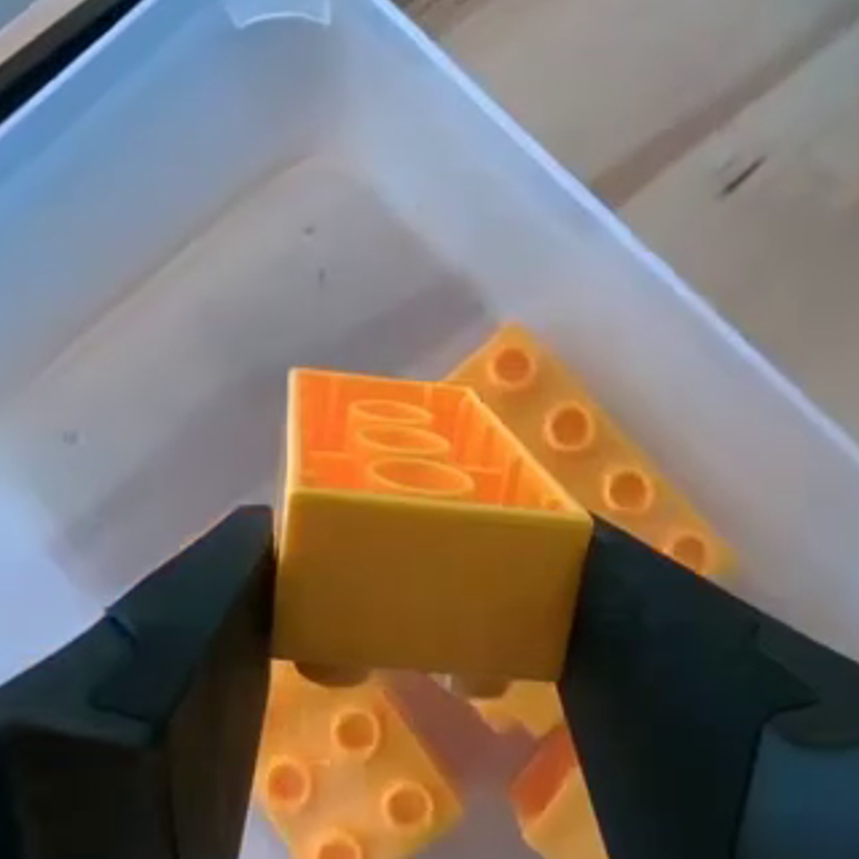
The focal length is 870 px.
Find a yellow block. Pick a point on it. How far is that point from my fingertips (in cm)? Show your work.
Where the fingertips would meet: at (416, 552), depth ≈ 11.0 cm
Yellow block: at (430, 532), depth ≈ 9.0 cm
Ahead = object depth − fingertip depth = 9.0 − 11.0 = -2.0 cm
Right of the fingertips ≈ 0.0 cm
Down from the fingertips ≈ -0.5 cm
Straight-line distance = √(ahead² + right² + down²) = √((-2.0)² + 0.0² + (-0.5)²) = 2.1 cm
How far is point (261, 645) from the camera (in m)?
0.094
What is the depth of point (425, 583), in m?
0.091
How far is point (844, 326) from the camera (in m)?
0.190
